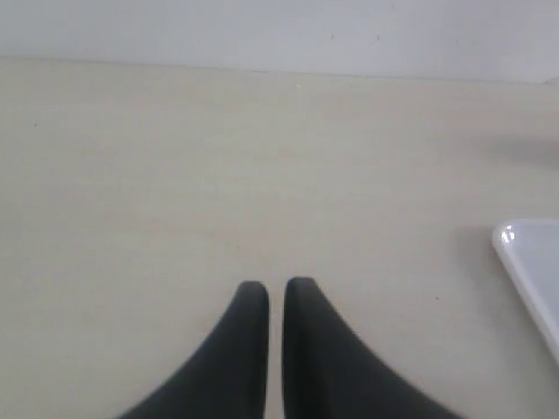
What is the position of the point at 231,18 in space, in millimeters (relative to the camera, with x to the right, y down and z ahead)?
(-56, -224, 659)

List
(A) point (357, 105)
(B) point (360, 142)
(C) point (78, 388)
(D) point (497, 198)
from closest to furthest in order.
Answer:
(C) point (78, 388) < (D) point (497, 198) < (B) point (360, 142) < (A) point (357, 105)

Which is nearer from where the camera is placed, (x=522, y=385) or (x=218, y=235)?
(x=522, y=385)

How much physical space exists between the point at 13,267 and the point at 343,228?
236 millimetres

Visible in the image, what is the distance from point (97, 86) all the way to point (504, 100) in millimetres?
468

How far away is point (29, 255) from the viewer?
1.293 ft

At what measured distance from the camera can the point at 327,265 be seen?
0.399 metres

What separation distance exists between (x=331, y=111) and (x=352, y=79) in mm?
107

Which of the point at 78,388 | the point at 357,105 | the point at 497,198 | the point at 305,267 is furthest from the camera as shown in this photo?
the point at 357,105

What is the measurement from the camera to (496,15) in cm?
65.5

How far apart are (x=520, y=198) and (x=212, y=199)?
0.854 ft

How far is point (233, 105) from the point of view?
2.014 ft

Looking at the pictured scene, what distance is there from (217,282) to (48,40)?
1.506 ft

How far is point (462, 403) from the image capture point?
12.49 inches

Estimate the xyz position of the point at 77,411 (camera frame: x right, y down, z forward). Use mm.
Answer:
(-107, 106, 302)

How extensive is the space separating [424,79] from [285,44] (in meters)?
0.179

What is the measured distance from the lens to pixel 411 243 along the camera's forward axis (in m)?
0.425

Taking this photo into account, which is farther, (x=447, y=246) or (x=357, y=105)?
(x=357, y=105)

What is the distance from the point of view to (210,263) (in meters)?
0.396

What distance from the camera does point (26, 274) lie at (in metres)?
0.380

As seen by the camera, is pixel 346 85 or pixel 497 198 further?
pixel 346 85

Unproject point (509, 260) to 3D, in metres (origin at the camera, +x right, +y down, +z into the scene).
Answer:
(0.164, 0.036, 0.406)

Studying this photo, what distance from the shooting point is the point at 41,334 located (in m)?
0.341
